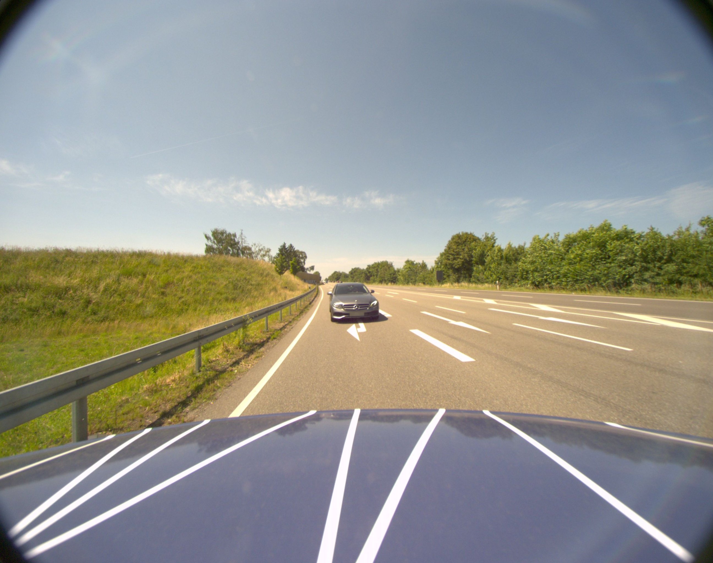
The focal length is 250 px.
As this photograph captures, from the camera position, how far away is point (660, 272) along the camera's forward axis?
16828 mm

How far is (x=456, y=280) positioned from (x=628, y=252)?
2329 cm

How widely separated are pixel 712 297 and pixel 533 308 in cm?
1092

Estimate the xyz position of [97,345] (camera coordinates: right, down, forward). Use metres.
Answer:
(-15.40, 3.61, 14.80)

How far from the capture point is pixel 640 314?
9739 millimetres

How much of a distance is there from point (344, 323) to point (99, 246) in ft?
101

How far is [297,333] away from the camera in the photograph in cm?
844

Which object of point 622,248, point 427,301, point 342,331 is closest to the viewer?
point 342,331

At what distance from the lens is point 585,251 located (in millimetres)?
21429

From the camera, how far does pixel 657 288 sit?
1652 centimetres

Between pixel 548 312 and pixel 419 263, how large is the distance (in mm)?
56136

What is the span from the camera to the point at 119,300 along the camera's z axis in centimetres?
2095

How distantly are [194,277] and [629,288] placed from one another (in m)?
38.5

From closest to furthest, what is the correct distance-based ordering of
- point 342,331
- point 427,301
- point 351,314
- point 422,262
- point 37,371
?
point 342,331 → point 351,314 → point 37,371 → point 427,301 → point 422,262

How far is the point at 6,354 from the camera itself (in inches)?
511

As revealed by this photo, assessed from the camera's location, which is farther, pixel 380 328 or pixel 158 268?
pixel 158 268

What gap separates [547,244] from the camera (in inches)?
1040

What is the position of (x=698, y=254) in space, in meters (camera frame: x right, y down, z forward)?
(21.18, -1.84, 15.56)

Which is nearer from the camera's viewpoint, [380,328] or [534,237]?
[380,328]

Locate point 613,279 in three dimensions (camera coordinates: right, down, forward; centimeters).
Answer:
(1938, -34, 1902)

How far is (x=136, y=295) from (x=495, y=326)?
27.8 m

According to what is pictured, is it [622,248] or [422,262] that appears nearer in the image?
[622,248]

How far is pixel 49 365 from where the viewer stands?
10876 millimetres
